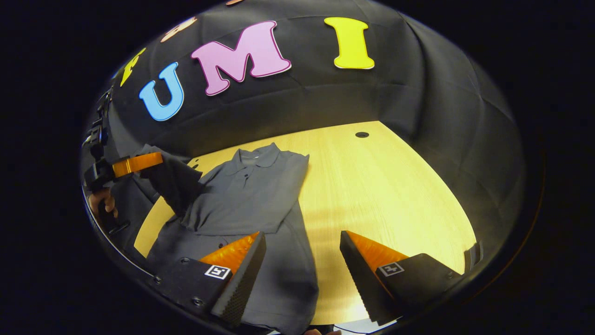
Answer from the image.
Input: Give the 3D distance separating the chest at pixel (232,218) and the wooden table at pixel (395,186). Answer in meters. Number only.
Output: 0.396
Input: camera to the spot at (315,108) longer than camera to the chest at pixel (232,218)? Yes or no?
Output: Yes.
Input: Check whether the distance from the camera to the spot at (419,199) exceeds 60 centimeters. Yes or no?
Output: No.
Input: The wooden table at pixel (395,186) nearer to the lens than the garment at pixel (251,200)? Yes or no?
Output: Yes.
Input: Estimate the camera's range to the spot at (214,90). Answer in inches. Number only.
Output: 17.4
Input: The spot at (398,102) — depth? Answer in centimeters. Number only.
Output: 50.7
